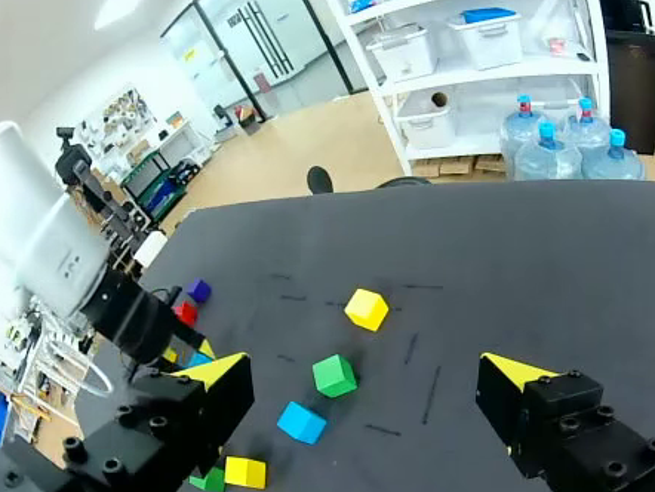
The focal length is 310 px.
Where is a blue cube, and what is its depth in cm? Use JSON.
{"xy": [304, 426], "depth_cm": 24.8}
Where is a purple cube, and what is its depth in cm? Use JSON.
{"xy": [199, 289], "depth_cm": 47.8}
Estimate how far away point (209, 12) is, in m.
2.74
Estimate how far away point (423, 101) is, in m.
1.50
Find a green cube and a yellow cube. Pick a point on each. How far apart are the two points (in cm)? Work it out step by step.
Green cube: at (334, 377), depth: about 27.4 cm
Yellow cube: at (368, 310), depth: about 31.3 cm
Offset in the image plane: about 6.6 cm
Depth offset = 31.3 - 27.4 = 3.9 cm
Total distance = sqrt(offset in the image plane^2 + depth offset^2) = sqrt(6.6^2 + 3.9^2) = 7.7 cm
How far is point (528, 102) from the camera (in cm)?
106.5
